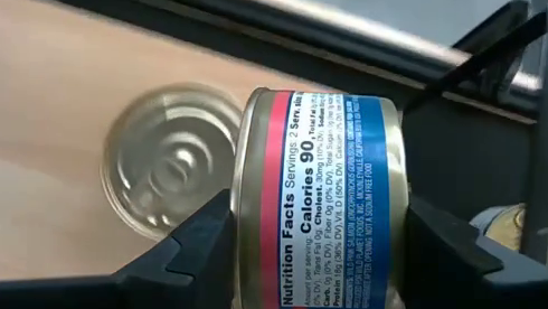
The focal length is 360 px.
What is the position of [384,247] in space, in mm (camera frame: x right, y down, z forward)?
(27, 23, 88)

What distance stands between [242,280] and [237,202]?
0.019 m

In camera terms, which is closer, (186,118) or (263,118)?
(263,118)

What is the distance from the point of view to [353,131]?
0.323ft

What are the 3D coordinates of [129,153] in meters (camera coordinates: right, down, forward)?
(-0.094, -0.001, 0.240)

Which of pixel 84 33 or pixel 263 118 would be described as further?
pixel 84 33

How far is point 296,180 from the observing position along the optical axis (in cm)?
9.2

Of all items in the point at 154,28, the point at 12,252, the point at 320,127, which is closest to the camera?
the point at 320,127

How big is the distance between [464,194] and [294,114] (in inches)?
9.95

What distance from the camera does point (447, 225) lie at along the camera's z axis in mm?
79

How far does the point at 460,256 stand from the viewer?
0.215ft

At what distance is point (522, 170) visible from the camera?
307 mm

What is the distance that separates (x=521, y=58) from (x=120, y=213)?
31.8 cm

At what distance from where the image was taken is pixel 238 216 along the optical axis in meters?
0.089

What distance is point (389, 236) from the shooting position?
0.088 meters

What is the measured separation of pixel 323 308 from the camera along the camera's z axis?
9.1 centimetres

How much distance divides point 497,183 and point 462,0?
1262mm

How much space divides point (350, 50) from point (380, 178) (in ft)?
0.757

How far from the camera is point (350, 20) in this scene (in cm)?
30.9

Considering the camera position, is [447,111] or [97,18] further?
[447,111]

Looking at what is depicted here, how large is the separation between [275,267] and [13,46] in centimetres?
25.0

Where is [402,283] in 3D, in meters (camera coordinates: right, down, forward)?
(0.031, 0.031, 0.089)

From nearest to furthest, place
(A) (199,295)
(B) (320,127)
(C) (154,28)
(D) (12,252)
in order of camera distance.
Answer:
(A) (199,295) → (B) (320,127) → (D) (12,252) → (C) (154,28)
